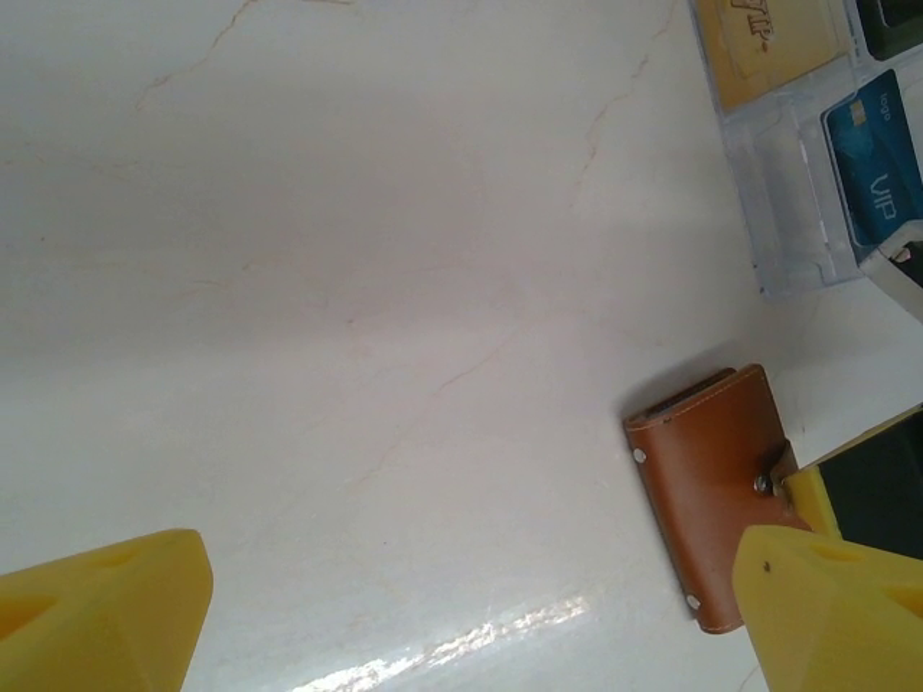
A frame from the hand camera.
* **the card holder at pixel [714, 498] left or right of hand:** Right.
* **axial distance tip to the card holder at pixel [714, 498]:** 13.3 centimetres.
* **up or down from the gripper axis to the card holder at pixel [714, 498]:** Down.
